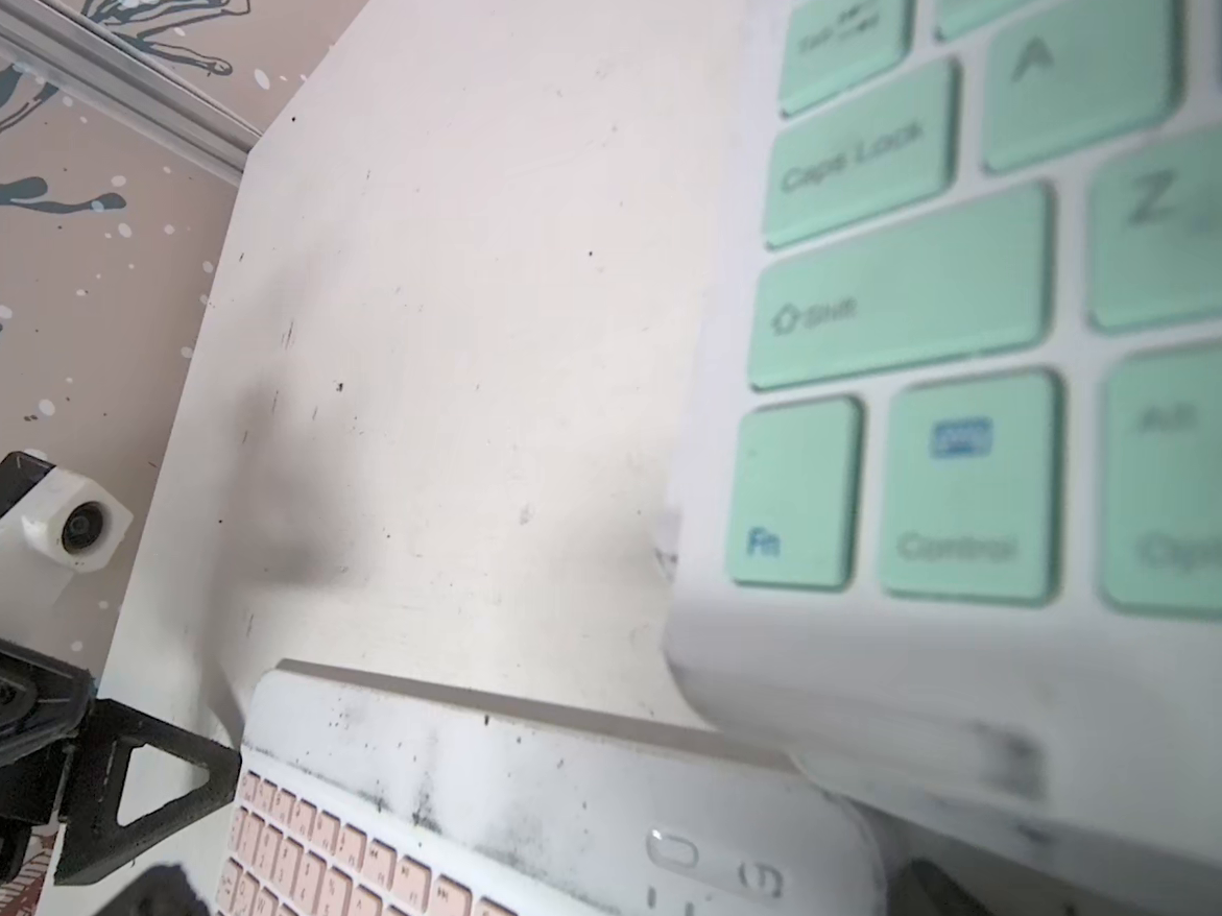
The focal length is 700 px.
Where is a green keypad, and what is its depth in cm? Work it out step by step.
Location: (968, 484)
Opposite edges: (965, 597), (971, 381)
Span in the image = sqrt((971 - 965)^2 + (597 - 381)^2) = 216 px
Actual span ≈ 1.9 cm
Depth = focal length * actual span / span in the image = 700 * 1.9 / 216 = 6.2 cm
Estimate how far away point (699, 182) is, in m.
0.16
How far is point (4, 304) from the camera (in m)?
0.56
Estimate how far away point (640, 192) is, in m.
0.18
